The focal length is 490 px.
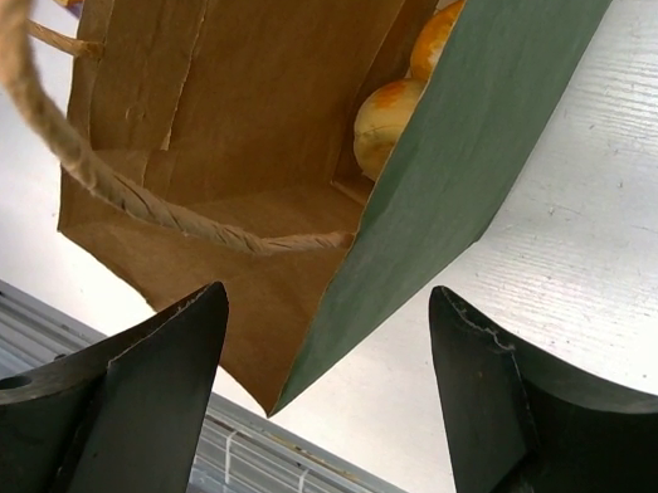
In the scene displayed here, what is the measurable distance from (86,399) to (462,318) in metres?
0.077

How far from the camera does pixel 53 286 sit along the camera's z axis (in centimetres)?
68.9

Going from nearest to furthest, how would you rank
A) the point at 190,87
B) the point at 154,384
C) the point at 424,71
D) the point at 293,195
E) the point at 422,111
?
the point at 154,384, the point at 422,111, the point at 190,87, the point at 293,195, the point at 424,71

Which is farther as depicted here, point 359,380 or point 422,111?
point 359,380

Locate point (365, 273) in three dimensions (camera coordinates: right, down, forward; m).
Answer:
(0.011, 0.008, 0.152)

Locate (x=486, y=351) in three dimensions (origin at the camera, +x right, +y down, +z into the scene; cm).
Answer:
(3.0, 2.0, 9.3)

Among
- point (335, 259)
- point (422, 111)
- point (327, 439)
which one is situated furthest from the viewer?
point (327, 439)

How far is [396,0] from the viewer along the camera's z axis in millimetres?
315

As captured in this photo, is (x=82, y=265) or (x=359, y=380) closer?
(x=359, y=380)

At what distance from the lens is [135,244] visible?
19.9 centimetres

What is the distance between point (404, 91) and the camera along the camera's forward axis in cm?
30.7

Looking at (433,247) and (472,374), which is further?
(433,247)

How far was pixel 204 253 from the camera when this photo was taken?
0.691ft

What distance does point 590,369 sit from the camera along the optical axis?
356 mm

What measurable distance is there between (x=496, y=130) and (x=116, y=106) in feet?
0.489

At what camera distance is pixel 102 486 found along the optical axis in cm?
7.8

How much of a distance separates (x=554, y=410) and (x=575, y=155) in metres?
0.318

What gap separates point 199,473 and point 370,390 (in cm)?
28.8

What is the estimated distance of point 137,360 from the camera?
91 millimetres

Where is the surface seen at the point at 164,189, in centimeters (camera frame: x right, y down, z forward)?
(-7.5, -2.6, 22.8)

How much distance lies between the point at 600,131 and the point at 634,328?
14.0 cm

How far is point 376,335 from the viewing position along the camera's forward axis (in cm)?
44.3

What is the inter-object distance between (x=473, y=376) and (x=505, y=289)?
296 millimetres
